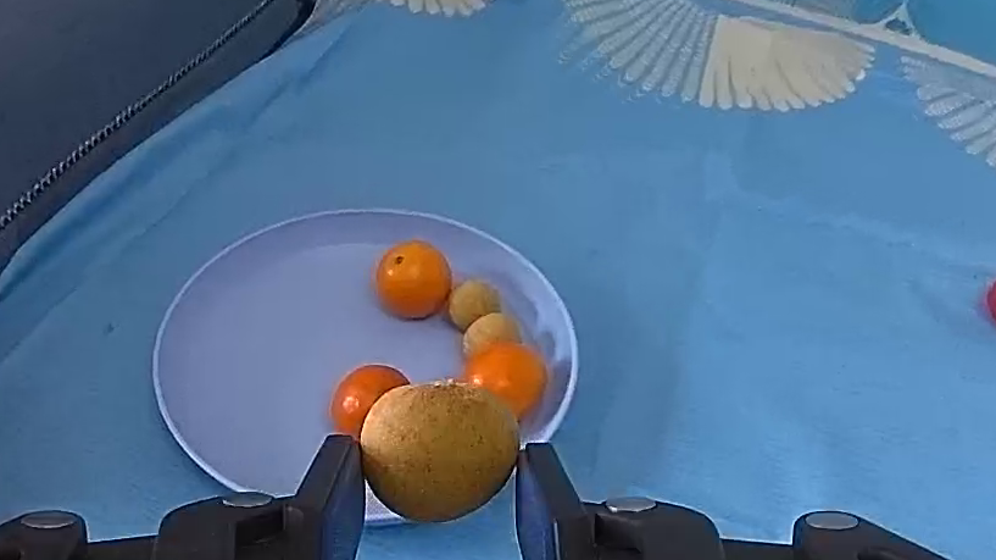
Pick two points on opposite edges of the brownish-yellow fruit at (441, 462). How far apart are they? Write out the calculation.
True span ~ 2.0 cm
Opposite edges: (432, 383), (448, 520)
Span in pixels = sqrt((448 - 432)**2 + (520 - 383)**2) = 138 px
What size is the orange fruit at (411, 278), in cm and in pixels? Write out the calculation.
True span ~ 3.8 cm
Opposite edges: (395, 245), (430, 315)
Span in pixels = sqrt((430 - 395)**2 + (315 - 245)**2) = 78 px
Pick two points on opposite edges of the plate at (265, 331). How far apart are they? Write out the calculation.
True span ~ 19.7 cm
Opposite edges: (155, 384), (561, 299)
Span in pixels = sqrt((561 - 155)**2 + (384 - 299)**2) = 415 px
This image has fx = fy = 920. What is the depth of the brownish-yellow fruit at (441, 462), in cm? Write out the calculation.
Depth = focal length * true span / span in pixels = 920 * 2.0 / 138 = 13.3 cm
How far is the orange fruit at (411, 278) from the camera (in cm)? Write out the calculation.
Depth = focal length * true span / span in pixels = 920 * 3.8 / 78 = 44.8 cm
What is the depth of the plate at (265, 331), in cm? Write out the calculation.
Depth = focal length * true span / span in pixels = 920 * 19.7 / 415 = 43.7 cm
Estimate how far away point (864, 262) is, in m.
0.491
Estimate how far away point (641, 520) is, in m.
0.096
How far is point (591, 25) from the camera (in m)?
0.667
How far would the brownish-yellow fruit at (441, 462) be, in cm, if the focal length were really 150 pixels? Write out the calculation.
Depth = focal length * true span / span in pixels = 150 * 2.0 / 138 = 2.2 cm
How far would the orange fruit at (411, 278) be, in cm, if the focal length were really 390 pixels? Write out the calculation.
Depth = focal length * true span / span in pixels = 390 * 3.8 / 78 = 19.0 cm
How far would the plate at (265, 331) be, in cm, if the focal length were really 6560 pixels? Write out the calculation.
Depth = focal length * true span / span in pixels = 6560 * 19.7 / 415 = 311.4 cm
